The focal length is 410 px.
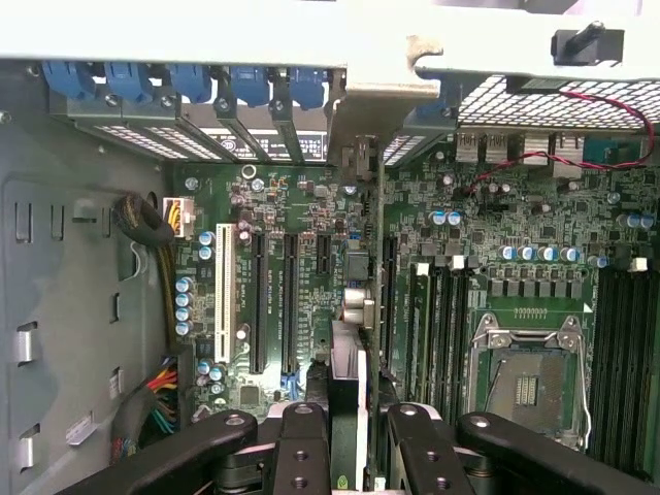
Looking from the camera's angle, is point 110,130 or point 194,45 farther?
point 110,130

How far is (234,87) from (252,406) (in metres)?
0.203

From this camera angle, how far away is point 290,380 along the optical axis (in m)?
0.262

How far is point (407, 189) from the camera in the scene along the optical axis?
10.14 inches

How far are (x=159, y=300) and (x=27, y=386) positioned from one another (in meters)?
0.111

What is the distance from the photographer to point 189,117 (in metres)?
0.156

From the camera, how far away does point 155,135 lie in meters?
0.176

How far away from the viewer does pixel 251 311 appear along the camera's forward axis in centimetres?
25.9

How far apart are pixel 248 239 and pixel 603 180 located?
0.231m

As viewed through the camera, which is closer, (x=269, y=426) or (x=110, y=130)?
(x=269, y=426)

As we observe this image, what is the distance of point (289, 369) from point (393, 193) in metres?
0.131

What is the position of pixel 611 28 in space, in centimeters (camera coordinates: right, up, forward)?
(7.6, 6.0, 10.8)

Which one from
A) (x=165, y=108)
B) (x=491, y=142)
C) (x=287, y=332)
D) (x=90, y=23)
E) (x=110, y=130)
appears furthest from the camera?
(x=287, y=332)

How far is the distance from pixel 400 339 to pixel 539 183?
0.134m

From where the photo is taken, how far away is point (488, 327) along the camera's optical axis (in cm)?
26.3

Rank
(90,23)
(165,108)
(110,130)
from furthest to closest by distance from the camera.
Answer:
1. (110,130)
2. (165,108)
3. (90,23)

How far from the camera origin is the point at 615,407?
26.7 centimetres

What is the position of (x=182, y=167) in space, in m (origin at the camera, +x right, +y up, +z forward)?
(-0.092, 0.053, 0.254)

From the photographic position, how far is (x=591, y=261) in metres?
0.260

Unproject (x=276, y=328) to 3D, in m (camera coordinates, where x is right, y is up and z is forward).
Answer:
(-0.034, -0.049, 0.261)

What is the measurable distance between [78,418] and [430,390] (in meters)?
0.198

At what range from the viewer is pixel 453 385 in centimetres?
26.4
